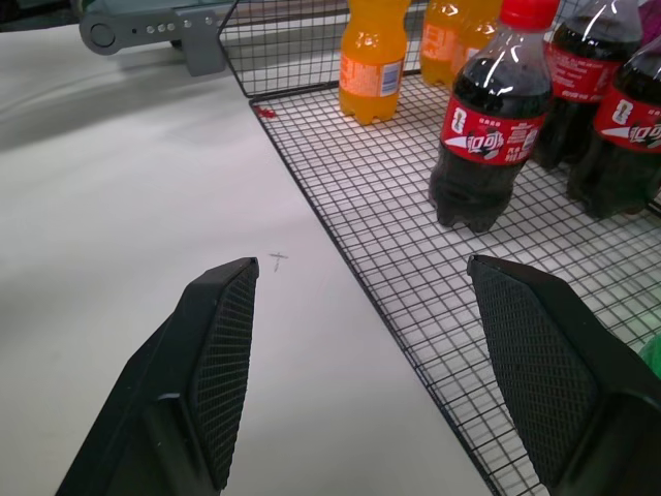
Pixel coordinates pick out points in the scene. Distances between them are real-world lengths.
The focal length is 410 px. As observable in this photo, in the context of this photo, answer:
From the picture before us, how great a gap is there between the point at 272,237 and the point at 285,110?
19.2 centimetres

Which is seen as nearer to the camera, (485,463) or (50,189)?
(485,463)

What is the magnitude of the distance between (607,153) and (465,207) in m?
0.109

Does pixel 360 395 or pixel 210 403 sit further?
pixel 360 395

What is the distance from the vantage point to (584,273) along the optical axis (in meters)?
0.289

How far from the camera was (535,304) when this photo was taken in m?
0.073

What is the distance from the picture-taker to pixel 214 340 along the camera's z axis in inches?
2.74

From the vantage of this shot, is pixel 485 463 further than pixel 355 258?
No

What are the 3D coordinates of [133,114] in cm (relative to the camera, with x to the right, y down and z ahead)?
(-20.0, -13.8, 41.8)

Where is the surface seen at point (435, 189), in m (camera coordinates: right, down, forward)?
(0.080, -0.043, 0.304)

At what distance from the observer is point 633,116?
10.41 inches

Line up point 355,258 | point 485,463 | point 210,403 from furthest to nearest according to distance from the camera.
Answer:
point 355,258 → point 485,463 → point 210,403

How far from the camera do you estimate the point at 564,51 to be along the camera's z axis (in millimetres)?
302

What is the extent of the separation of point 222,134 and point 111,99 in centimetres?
14.8

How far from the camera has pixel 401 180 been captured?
1.172 ft

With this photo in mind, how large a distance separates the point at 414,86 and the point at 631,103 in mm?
253

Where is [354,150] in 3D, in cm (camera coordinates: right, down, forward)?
(2.6, -9.1, 38.6)

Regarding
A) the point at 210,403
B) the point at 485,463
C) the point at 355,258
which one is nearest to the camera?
the point at 210,403

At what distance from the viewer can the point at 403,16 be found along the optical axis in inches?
13.83

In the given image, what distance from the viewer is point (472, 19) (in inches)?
15.22

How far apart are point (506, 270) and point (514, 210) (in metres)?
0.275

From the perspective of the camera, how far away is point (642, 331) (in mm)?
255

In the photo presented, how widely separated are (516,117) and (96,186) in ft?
1.050
